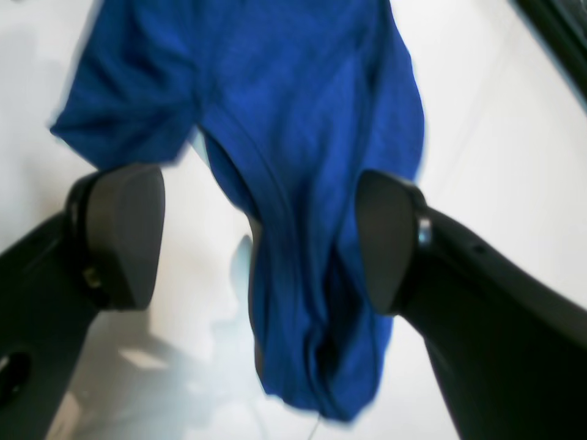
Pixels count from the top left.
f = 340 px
please estimate depth for the point at (187, 25)
1) 427 mm 2) 143 mm 3) 206 mm 4) 297 mm
Answer:
3
how far away is the point at (109, 97) from the camera in this shot
1) 307 mm 2) 189 mm
Answer:
2
Now determine: the point at (450, 328) or the point at (420, 184), which is farther from the camera?
1) the point at (420, 184) 2) the point at (450, 328)
Answer:
1
Distance of the point at (279, 346) from the lens?
1) 99 mm 2) 47 mm 3) 211 mm
Answer:
3
distance the point at (404, 30) and the point at (173, 187)
1) 204 mm 2) 107 mm 3) 29 mm 4) 56 mm
Answer:
1
The point at (173, 187) and the point at (404, 30): how much farther off is the second one?
1) 26 mm 2) 54 mm
Answer:
2
